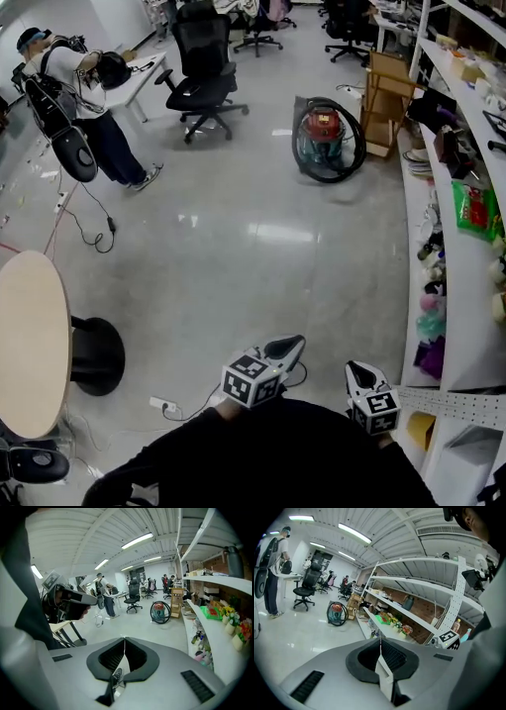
Let me know the depth of pixel <169, 583>.
7.8 feet.
Let me know the depth of the vacuum cleaner @ <159, 611>.
4.4 feet.
Let me know the depth of pixel <108, 625>.
5.8 feet.
Let me know the depth of pixel <134, 589>.
7.6 feet.
Let me know the depth of pixel <168, 601>.
8.0 feet.
Let me know the depth of pixel <171, 562>.
12.1 feet.
